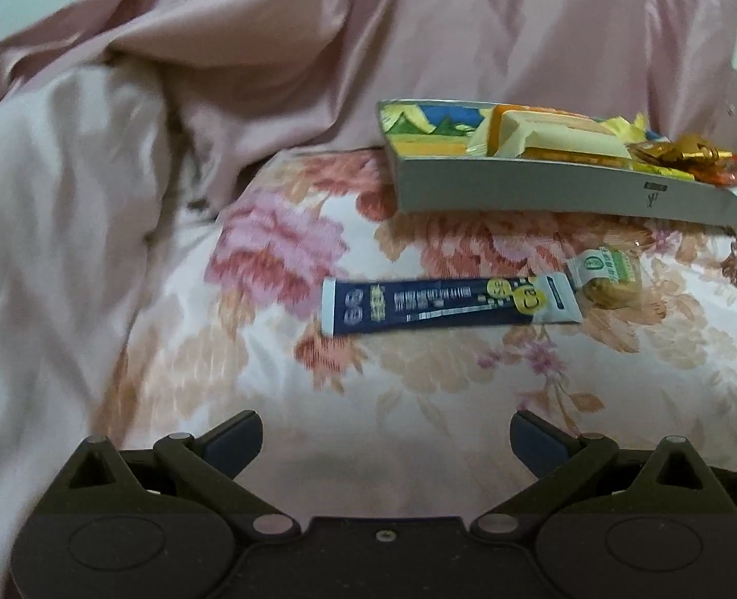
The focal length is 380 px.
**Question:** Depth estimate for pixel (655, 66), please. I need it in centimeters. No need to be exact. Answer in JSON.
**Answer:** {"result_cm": 47}

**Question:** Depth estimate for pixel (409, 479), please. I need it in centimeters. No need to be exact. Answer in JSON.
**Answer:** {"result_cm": 15}

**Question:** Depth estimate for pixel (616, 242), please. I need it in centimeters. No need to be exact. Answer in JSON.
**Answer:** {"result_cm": 25}

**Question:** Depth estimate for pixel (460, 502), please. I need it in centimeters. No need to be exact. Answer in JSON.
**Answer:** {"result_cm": 14}

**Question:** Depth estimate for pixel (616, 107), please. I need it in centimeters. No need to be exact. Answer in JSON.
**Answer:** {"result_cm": 51}

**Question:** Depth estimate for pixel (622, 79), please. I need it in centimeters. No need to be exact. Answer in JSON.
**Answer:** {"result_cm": 47}

